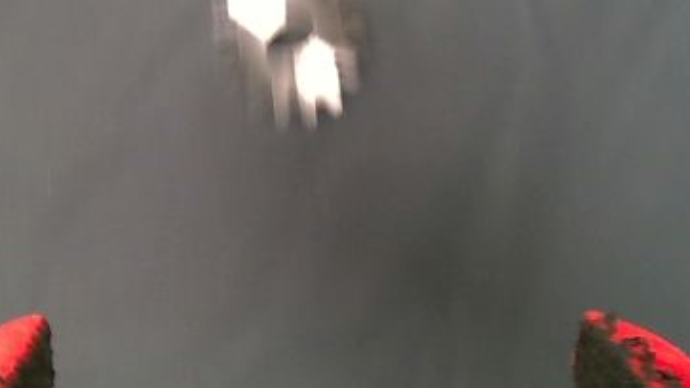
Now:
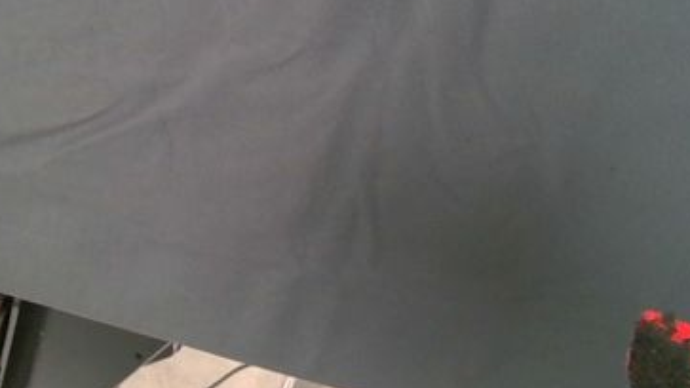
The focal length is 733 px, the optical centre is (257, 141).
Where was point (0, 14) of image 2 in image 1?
[57, 273]
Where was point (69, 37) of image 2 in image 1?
[121, 299]
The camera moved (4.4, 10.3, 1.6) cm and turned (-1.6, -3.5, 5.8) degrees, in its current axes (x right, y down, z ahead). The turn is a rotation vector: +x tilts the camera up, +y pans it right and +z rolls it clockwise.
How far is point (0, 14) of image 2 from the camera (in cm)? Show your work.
Match in image 1: (57, 273)
Lens distortion: small
Without the rotation = (57, 273) rotated by (1.6, 3.5, -5.8) degrees = (118, 267)
Shift in y = 267 - 14 = 253 px
Pixels from centre = 267 - 141 = 126 px
Depth = (focal length * move down - pixels from centre * move ahead) / shift = (733 * 10.3 - 126 * 1.6) / 253 = (7549.9 - 201.6) / 253 = 7348.3 / 253 = 29.0 cm
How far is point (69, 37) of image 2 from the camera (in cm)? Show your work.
Match in image 1: (121, 299)
Lens distortion: small
Without the rotation = (121, 299) rotated by (1.6, 3.5, -5.8) degrees = (183, 287)
Shift in y = 287 - 37 = 250 px
Pixels from centre = 287 - 141 = 146 px
Depth = (focal length * move down - pixels from centre * move ahead) / shift = (733 * 10.3 - 146 * 1.6) / 250 = (7549.9 - 233.6) / 250 = 7316.3 / 250 = 29.3 cm
